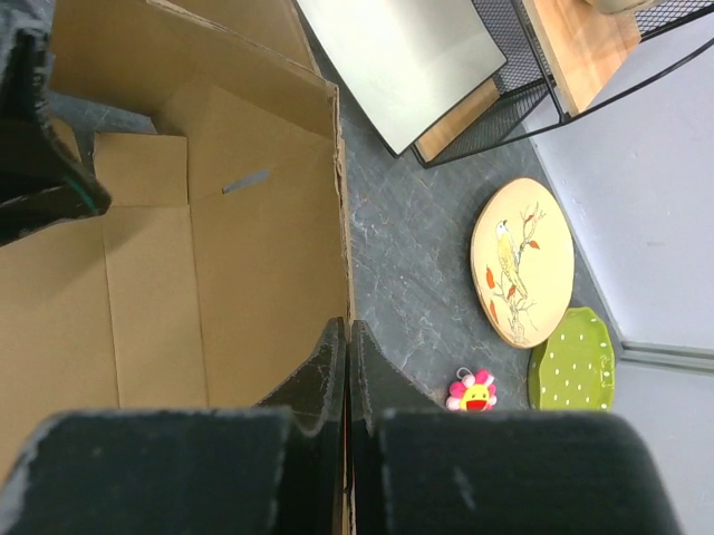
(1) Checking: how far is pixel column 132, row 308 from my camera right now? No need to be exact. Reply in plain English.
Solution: About 29cm.
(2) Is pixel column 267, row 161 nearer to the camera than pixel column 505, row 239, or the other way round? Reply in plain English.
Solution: That would be pixel column 267, row 161.
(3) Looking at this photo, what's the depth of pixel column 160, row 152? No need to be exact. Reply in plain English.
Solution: 28cm or so.
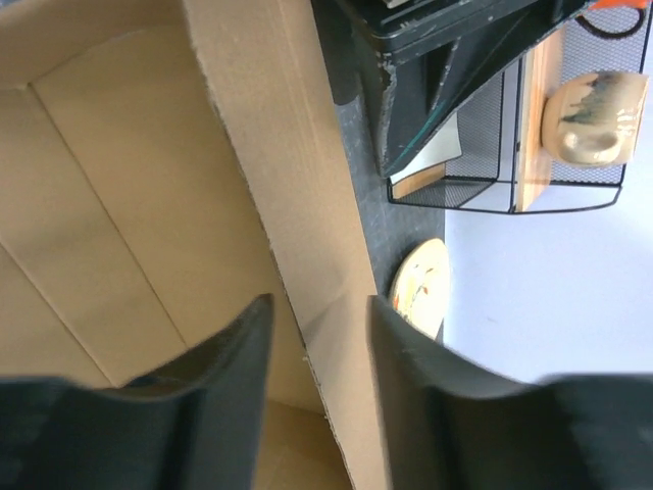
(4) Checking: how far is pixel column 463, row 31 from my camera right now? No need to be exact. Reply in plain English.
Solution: About 11cm.
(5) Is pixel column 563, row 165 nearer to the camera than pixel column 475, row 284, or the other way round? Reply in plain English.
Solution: That would be pixel column 563, row 165.
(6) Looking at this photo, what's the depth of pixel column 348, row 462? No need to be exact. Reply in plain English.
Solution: 18cm or so.
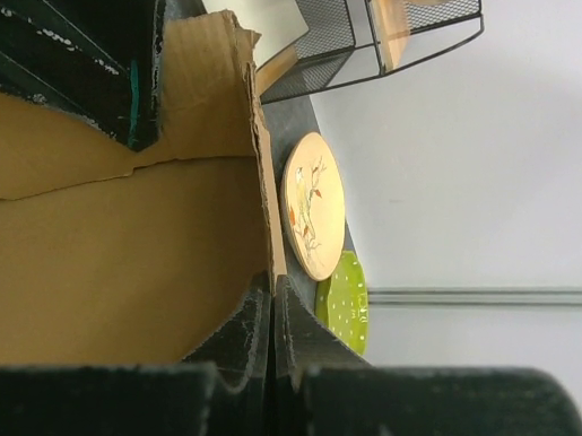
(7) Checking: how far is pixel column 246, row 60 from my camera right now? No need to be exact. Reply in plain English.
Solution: About 16cm.
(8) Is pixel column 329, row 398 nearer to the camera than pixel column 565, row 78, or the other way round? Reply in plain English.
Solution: That would be pixel column 329, row 398.
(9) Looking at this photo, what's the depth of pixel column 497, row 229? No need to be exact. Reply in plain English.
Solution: 74cm or so.
